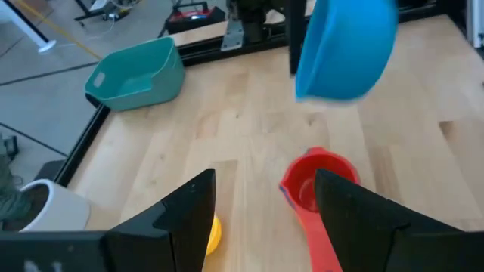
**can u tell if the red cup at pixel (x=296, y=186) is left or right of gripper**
right

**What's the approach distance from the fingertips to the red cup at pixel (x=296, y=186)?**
about 0.164 meters

